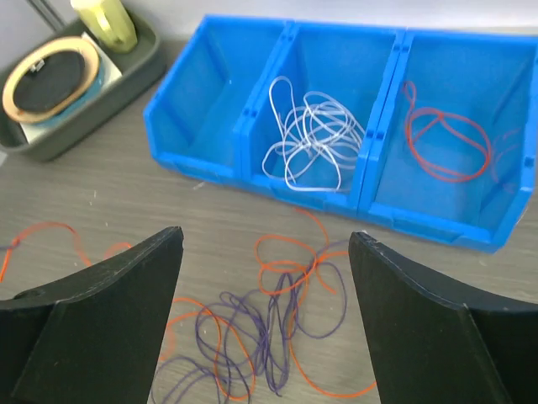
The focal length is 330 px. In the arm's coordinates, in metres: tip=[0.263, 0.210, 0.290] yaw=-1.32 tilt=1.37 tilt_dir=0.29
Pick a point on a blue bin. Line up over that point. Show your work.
Blue bin: at (481, 77)
Going straight down, the gripper lands at: (322, 326)
Error right in the image ≈ 0.232 m
Error up in the image ≈ 0.286 m
Image right, in the arm's axes = (cos(yaw), sin(yaw)) = (cos(-1.32), sin(-1.32)) = (0.248, -0.969)
Image up, in the arm's axes = (-sin(yaw), cos(yaw)) = (0.969, 0.248)
Move = error right × image right + error up × image up = 0.232 × (0.248, -0.969) + 0.286 × (0.969, 0.248) = (0.335, -0.154) m
Target = tip + move = (0.263, 0.210) + (0.335, -0.154) = (0.598, 0.056) m
Distance to move = √(0.335² + (-0.154)²) = 0.369 m
Lined up to begin with (within 0.02 m)? 0.369 ≥ 0.02, so no
